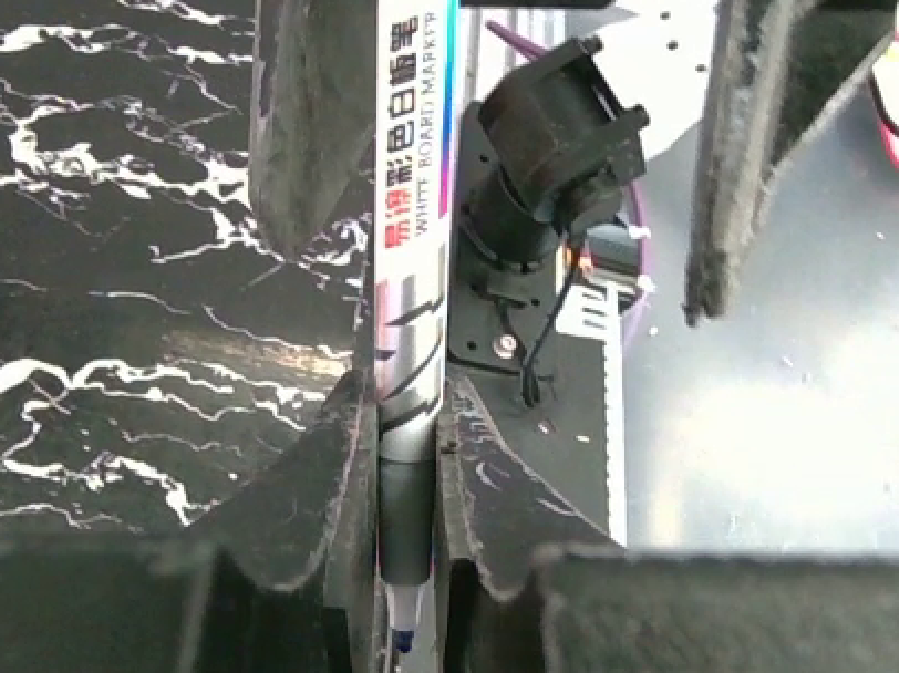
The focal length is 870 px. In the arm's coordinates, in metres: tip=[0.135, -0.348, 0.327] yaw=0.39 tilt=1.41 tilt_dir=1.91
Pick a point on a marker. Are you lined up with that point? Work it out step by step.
Marker: pixel (404, 419)
Going straight down, the gripper lands at: (213, 646)
Gap right in the picture ~ -0.005 m (measured parallel to the ground, though from here the point appears right of the landing spot)
Gap up in the picture ~ -0.013 m (measured parallel to the ground, though from here the point appears above the landing spot)
Picture right, in the arm's axes = (cos(yaw), sin(yaw)) = (cos(0.39), sin(0.39)) = (0.925, 0.380)
Picture up, in the arm's axes = (-sin(yaw), cos(yaw)) = (-0.380, 0.925)
Move = gap right * picture right + gap up * picture up = -0.005 * (0.925, 0.380) + (-0.013) * (-0.380, 0.925) = (0.000, -0.014) m
Goal = tip + move = (0.135, -0.348) + (0.000, -0.014) = (0.135, -0.362) m
Length of the move = sqrt(0.000**2 + (-0.014)**2) = 0.014 m
Lined up (within 0.02 m)? 0.014 < 0.02, so yes
